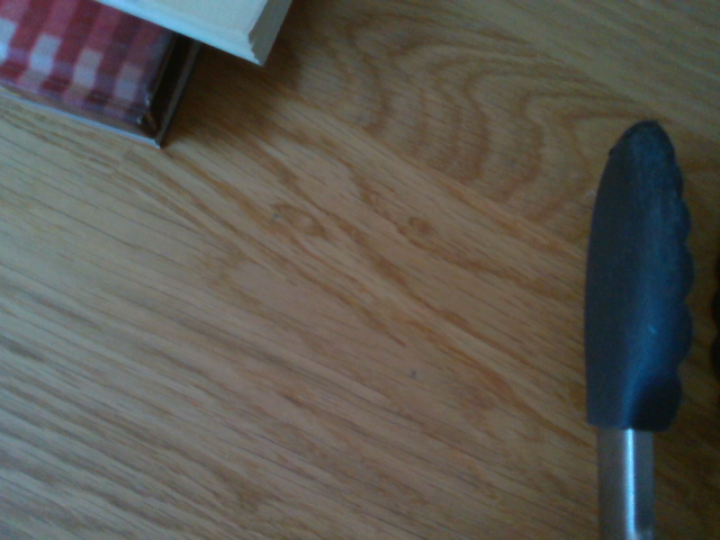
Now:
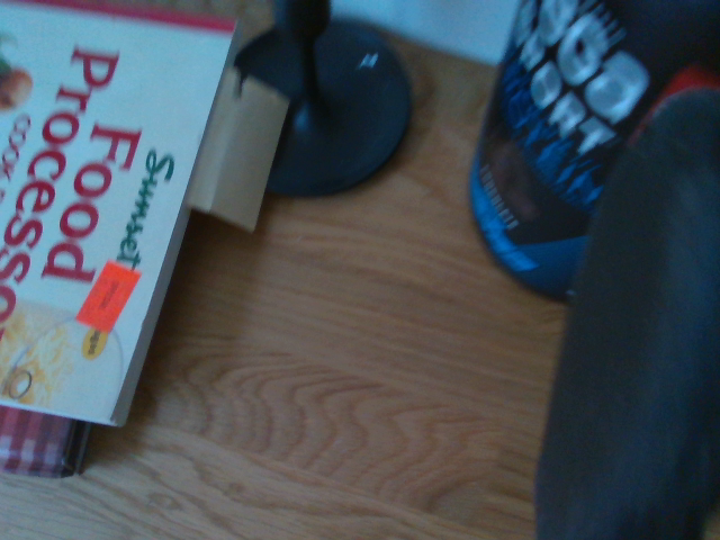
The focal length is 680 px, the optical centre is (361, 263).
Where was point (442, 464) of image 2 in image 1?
out of view
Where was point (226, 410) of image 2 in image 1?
[415, 103]
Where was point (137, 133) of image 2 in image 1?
out of view
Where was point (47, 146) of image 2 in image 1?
out of view
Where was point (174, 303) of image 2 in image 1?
out of view
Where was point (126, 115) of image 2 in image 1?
out of view
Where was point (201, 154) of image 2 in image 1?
out of view
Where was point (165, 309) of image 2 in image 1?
out of view
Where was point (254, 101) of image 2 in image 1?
out of view
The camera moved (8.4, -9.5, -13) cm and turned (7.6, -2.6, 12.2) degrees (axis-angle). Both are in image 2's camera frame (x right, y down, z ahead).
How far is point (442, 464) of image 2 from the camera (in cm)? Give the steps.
Same point in image 1: out of view, so can't triangulate
Depth ≈ 32.5 cm
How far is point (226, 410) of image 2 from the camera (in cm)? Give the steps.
Same point in image 1: (415, 103)
Lens distortion: small
With the camera's turn undone = (415, 103) rotated by (-7.6, 2.6, -12.2) degrees = (419, 184)
Disparity in y = 184 - 410 = -226 px
Pixels from centre = 184 - 263 = -79 px
Depth = (focal length · move down - pixels from centre · move ahead) / disparity = (680 · (-9.5) - (-79) · (-13)) / (-226) = (-6460 - 1027) / (-226) = -7487 / (-226) = 33.1 cm
